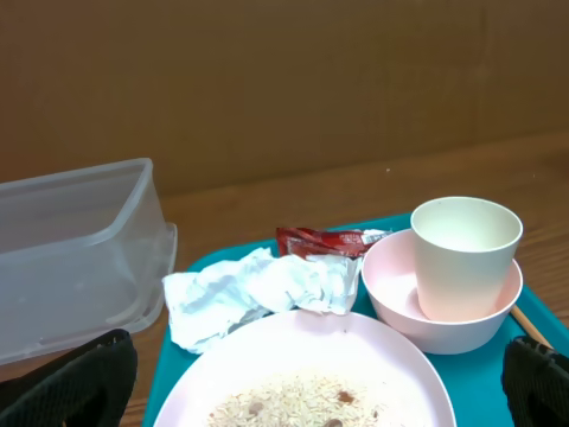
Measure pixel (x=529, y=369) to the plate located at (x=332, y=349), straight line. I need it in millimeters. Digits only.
220
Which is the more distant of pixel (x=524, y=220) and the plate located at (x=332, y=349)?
pixel (x=524, y=220)
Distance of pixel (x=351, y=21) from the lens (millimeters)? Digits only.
514
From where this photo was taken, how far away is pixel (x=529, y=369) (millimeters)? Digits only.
80
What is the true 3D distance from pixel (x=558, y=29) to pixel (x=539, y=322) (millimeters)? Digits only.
491
